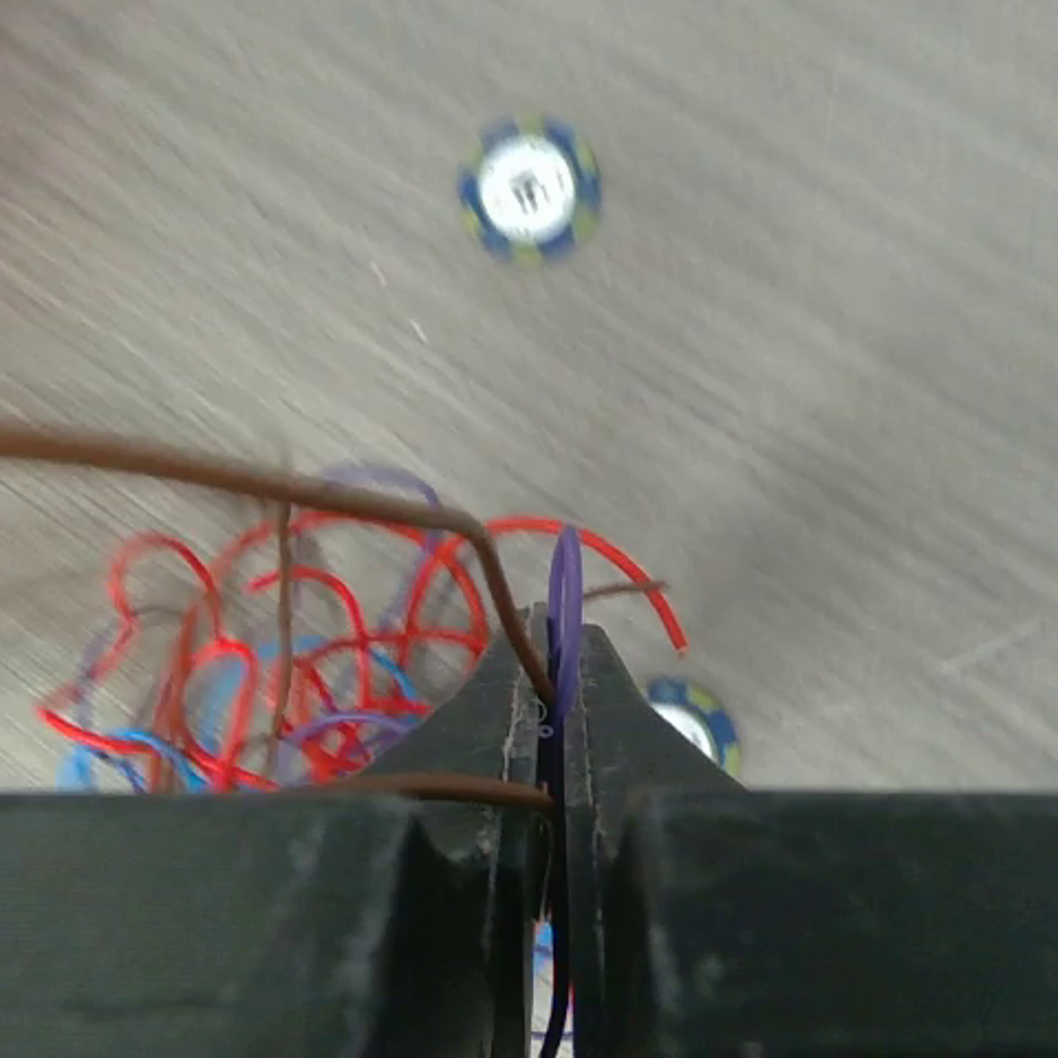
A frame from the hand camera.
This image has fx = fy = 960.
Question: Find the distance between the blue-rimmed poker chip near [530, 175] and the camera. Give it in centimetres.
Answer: approx. 27.1 centimetres

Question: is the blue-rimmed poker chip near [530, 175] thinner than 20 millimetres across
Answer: no

